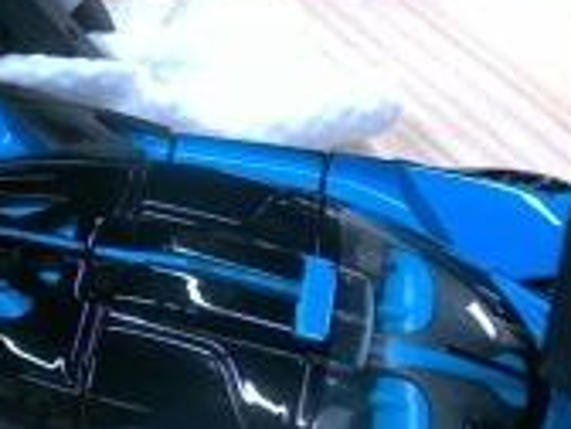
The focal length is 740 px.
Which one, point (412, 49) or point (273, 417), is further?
point (412, 49)

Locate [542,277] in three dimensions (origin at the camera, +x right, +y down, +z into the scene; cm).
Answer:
(3.5, 0.9, 11.2)

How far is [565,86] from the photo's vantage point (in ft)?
0.549

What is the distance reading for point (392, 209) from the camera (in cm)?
11.4

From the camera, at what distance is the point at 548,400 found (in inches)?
3.98

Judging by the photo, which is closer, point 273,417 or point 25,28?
point 273,417

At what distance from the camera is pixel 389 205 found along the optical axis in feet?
0.374

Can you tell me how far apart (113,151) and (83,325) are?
0.099 feet

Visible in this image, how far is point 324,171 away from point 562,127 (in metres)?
0.067

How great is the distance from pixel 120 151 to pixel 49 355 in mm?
34

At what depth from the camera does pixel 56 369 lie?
8.6 centimetres

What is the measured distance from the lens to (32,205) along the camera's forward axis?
96 millimetres

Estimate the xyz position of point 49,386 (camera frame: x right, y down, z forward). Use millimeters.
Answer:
(-28, 21, 85)

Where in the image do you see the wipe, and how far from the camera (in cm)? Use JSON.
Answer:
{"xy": [226, 52], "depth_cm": 14.6}

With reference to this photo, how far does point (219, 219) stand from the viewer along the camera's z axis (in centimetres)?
9.7

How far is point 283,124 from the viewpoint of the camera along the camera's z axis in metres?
0.139

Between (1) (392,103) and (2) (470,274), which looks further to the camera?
(1) (392,103)

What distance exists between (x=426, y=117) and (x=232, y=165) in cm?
6.0
